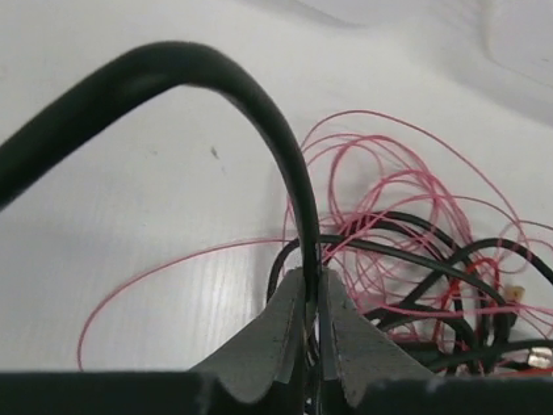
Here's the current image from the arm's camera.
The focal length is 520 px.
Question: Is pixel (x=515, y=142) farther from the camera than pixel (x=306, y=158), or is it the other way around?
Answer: Pixel (x=515, y=142)

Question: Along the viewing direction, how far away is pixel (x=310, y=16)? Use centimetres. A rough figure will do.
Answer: 33 cm

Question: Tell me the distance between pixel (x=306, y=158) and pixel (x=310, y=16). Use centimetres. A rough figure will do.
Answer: 9 cm

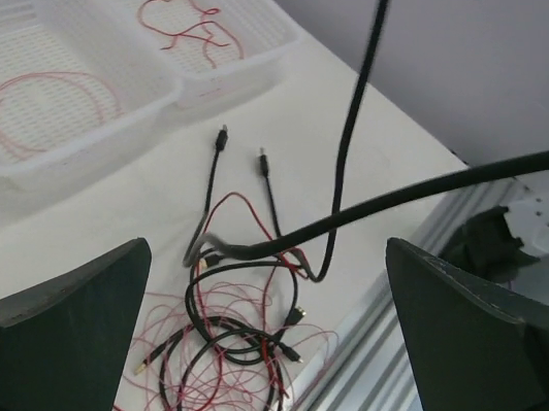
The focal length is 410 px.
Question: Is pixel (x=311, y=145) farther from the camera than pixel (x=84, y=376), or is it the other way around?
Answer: Pixel (x=311, y=145)

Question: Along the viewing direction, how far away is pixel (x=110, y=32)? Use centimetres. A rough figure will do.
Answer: 58 cm

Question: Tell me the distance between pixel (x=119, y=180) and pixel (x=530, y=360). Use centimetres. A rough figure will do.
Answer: 55 cm

